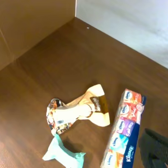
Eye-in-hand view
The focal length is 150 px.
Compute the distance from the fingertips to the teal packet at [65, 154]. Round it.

38 centimeters

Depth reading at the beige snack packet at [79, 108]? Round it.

52 centimeters

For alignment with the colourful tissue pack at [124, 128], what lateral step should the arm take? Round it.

Right: 18 centimeters

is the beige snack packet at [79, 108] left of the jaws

No

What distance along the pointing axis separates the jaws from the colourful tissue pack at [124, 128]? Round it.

29 centimeters

